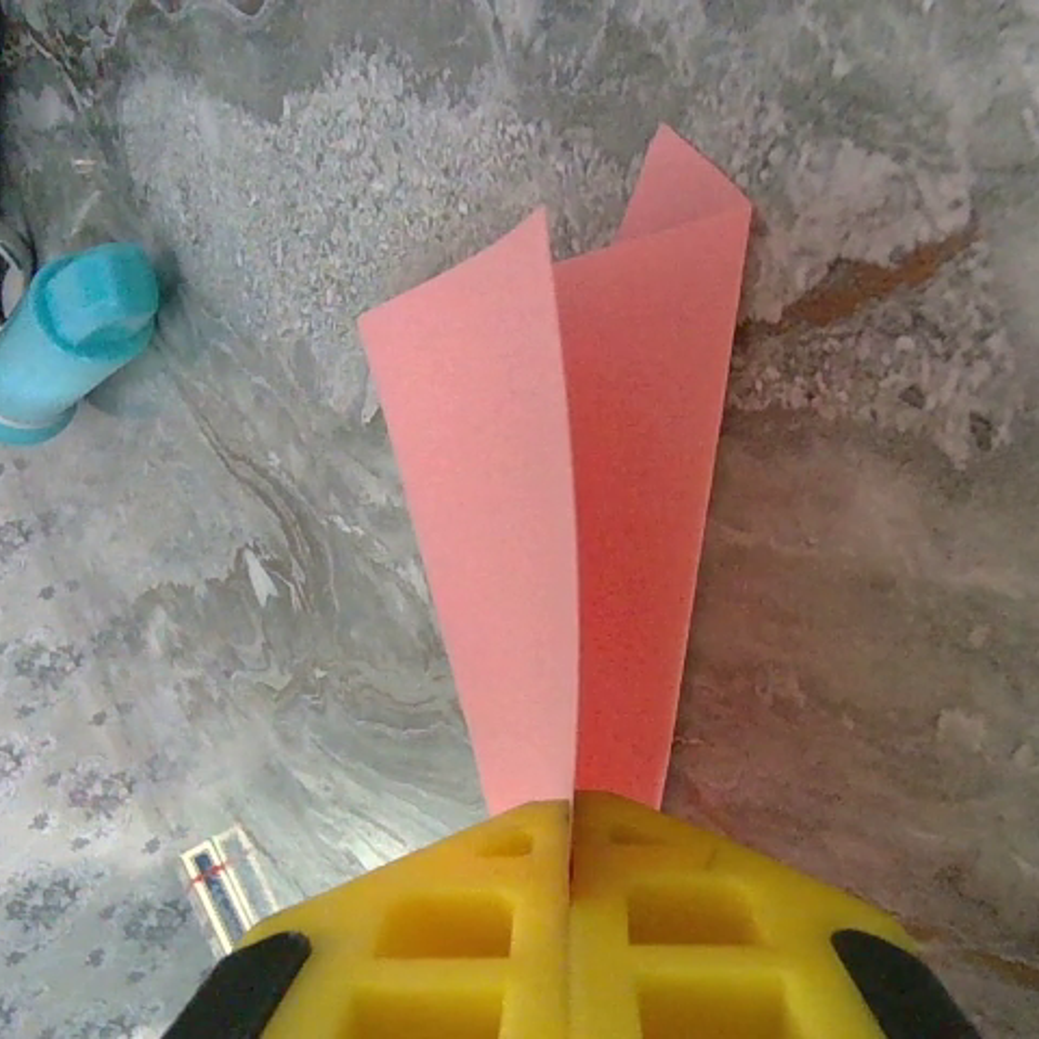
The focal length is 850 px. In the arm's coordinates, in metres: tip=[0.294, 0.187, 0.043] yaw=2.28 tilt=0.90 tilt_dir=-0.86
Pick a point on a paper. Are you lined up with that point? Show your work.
Paper: pixel (550, 395)
Spot straight below the gripper: (742, 731)
Error right in the picture ≈ -0.033 m
Error up in the picture ≈ 0.039 m
Picture right, in the arm's axes = (cos(yaw), sin(yaw)) = (cos(2.28), sin(2.28)) = (-0.651, 0.759)
Picture up, in the arm's axes = (-sin(yaw), cos(yaw)) = (-0.759, -0.651)
Move = error right * picture right + error up * picture up = -0.033 * (-0.651, 0.759) + 0.039 * (-0.759, -0.651) = (-0.008, -0.050) m
New position = tip + move = (0.294, 0.187) + (-0.008, -0.050) = (0.286, 0.137) m
Length of the move = sqrt((-0.008)^2 + (-0.050)^2) = 0.051 m
Lined up (within 0.02 m)? 0.051 >= 0.02, so no
